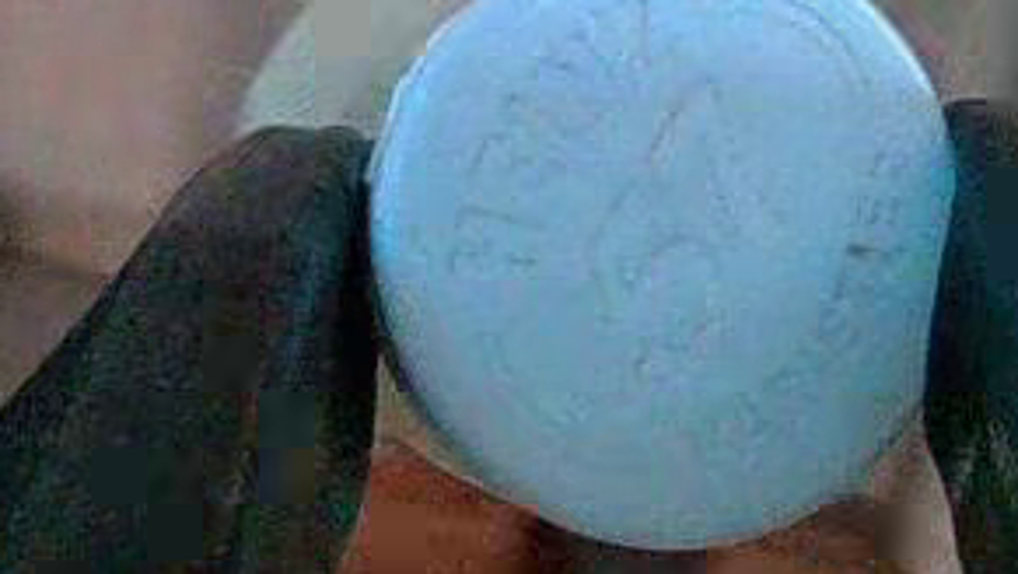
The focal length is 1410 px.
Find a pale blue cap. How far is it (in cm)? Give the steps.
Location: (662, 229)
Edge pixels: (372, 190), (939, 279)
Size in the image = √((939 - 372)² + (279 - 190)²) = 574 px
Real size ≈ 3.7 cm
Depth = focal length × real size / size in the image = 1410 × 3.7 / 574 = 9.1 cm
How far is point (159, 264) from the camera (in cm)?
8.0
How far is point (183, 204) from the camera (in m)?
0.088
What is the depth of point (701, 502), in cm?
8.9
